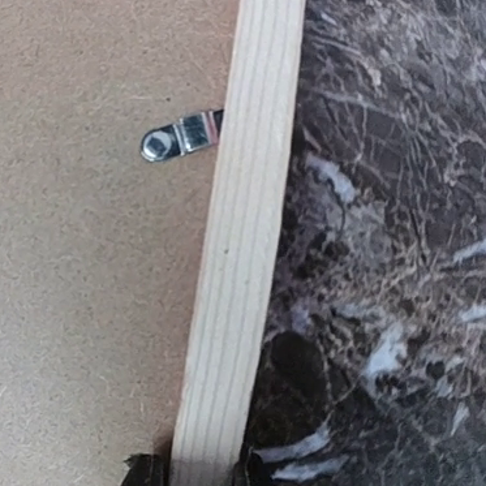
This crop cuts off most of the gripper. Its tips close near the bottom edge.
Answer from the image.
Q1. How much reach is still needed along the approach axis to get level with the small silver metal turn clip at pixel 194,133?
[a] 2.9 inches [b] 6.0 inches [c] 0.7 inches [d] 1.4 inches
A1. [d]

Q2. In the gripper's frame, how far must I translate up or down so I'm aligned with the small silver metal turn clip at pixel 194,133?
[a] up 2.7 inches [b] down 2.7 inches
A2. [a]

